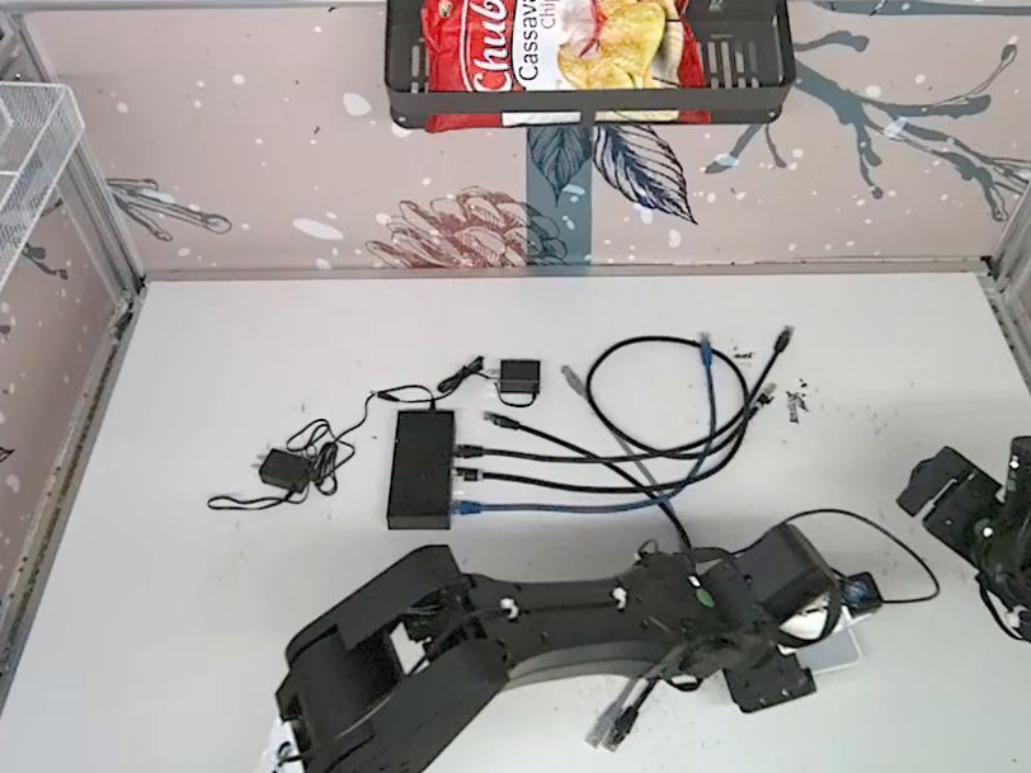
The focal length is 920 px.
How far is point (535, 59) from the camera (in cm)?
90.9
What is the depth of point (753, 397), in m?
1.098
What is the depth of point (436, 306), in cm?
127.3
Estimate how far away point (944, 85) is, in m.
1.089
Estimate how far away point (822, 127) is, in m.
1.142
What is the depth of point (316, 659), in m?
0.521
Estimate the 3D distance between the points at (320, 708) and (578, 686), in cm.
42.5
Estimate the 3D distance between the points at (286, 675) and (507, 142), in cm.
76.9
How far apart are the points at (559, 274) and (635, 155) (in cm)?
20.4
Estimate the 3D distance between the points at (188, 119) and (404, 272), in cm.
34.0
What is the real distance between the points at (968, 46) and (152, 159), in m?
0.981
